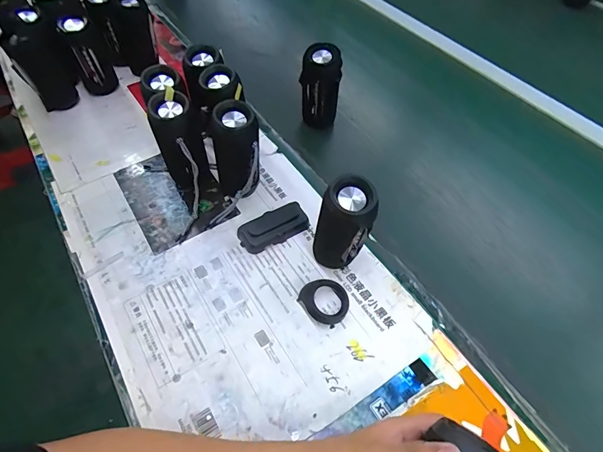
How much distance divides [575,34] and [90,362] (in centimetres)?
203.5

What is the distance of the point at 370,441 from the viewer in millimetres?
338

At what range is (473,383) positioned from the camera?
0.450 meters

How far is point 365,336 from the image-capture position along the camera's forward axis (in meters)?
0.486

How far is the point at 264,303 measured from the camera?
51.0cm

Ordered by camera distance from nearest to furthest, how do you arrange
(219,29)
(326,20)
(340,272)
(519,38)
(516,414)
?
(516,414) → (340,272) → (219,29) → (326,20) → (519,38)

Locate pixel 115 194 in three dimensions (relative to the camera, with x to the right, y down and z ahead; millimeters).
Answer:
(-310, -52, 612)

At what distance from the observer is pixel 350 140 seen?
74.1cm

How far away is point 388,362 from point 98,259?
1.420 ft

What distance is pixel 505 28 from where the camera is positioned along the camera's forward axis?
4.555ft

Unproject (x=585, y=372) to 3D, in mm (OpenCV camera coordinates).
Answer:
(371, 192, 501)

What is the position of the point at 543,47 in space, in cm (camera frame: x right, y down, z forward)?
(86.1, -63.6, 135.8)

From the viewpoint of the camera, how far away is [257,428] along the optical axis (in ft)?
1.387

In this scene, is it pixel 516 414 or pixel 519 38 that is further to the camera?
pixel 519 38

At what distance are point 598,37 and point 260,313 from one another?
57.00 inches

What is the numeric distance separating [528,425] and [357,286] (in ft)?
0.810

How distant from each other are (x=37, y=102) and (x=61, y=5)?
190 millimetres

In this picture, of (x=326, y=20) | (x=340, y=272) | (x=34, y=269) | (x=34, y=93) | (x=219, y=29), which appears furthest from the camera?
(x=34, y=269)

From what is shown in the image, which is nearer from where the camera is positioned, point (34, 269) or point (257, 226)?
point (257, 226)

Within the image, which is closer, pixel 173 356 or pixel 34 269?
pixel 173 356

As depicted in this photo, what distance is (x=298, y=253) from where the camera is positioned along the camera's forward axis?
0.556 metres

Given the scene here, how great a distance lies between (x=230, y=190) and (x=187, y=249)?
0.117 metres

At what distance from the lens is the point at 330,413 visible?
1.420 ft
